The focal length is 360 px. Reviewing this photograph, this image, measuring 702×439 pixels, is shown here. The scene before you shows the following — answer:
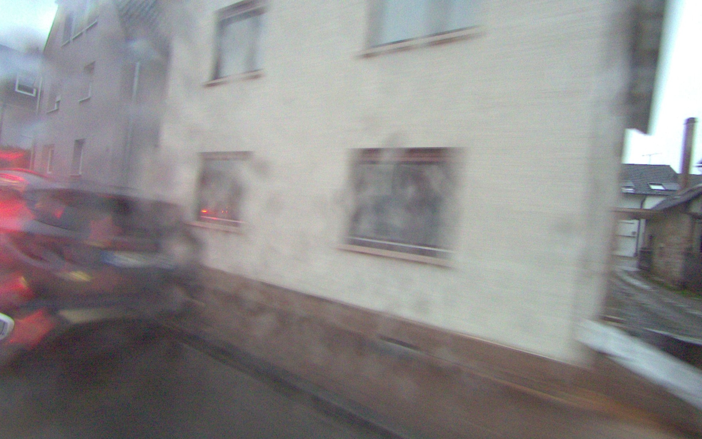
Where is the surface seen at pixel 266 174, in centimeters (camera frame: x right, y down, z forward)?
(-147, -90, 614)

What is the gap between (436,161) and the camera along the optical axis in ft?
15.2

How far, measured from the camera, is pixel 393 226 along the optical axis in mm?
5418

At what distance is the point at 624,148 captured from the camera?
348 centimetres

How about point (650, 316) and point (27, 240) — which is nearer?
point (27, 240)

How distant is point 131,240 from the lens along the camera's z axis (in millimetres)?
3166

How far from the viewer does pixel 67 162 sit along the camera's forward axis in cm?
1424

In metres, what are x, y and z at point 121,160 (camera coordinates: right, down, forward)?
(-7.44, -2.13, 11.61)

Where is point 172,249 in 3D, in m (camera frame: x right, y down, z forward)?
(-1.75, 0.19, 3.50)

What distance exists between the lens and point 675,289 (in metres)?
16.8

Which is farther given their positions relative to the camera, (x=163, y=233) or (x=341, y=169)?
(x=341, y=169)

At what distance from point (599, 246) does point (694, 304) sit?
13957 millimetres

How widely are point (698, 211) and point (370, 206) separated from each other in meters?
19.0

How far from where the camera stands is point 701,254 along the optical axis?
53.6 ft

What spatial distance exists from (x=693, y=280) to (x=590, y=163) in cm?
1752

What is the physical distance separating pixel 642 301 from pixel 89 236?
15987 millimetres

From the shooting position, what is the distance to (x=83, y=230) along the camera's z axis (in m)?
2.91

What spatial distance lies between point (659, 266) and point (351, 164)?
75.6ft

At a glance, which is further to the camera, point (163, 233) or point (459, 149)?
point (459, 149)

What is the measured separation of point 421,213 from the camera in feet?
16.2

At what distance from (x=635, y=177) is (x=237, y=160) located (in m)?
46.6

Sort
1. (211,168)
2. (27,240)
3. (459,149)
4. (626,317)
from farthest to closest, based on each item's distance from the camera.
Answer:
(626,317), (211,168), (459,149), (27,240)

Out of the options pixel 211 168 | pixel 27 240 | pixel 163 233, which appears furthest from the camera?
pixel 211 168
